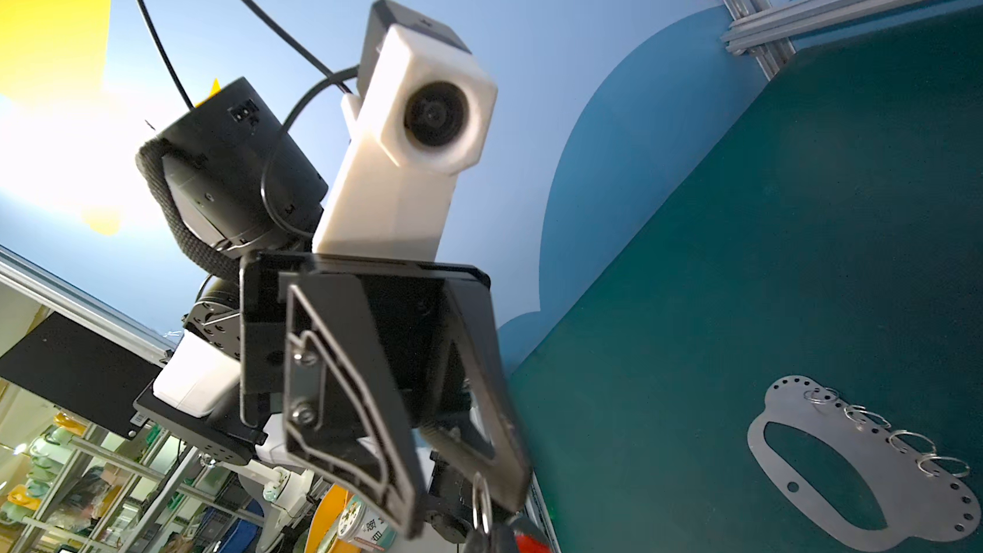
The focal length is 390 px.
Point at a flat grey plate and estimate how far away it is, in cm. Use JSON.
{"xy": [927, 503], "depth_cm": 26.0}
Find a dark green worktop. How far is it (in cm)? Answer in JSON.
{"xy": [830, 243], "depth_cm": 41.1}
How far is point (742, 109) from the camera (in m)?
0.666
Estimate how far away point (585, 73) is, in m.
0.639
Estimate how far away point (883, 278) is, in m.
0.355
